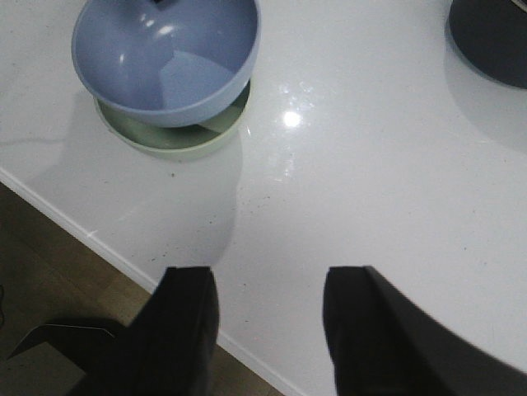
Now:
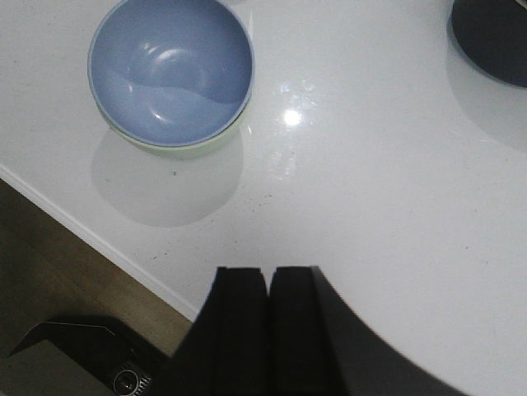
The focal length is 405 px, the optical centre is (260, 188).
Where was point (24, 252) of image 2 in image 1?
[23, 254]
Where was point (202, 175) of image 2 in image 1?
[201, 176]
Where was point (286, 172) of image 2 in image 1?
[285, 174]
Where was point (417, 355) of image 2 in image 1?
hidden
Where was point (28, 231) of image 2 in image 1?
[27, 233]
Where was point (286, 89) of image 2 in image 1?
[285, 91]
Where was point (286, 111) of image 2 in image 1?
[285, 113]
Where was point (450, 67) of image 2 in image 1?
[448, 68]
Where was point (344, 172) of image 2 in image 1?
[343, 173]
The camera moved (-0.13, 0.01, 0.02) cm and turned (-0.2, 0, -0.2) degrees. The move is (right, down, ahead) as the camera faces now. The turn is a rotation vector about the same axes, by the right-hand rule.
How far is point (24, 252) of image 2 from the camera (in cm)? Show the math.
Match in image 1: (23, 254)
Lens distortion: small
Without the rotation = (23, 254) rotated by (0.2, 0, 0.2) degrees = (23, 252)
Shift in x = 23 - 24 = -1 px, too small to triangulate
Estimated depth ≈ 102.2 cm
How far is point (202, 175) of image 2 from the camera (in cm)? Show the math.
Match in image 1: (201, 176)
Lens distortion: small
Without the rotation = (201, 176) rotated by (0.2, 0, 0.2) degrees = (201, 174)
Shift in x = 201 - 202 = -1 px, too small to triangulate
Estimated depth ≈ 37.8 cm
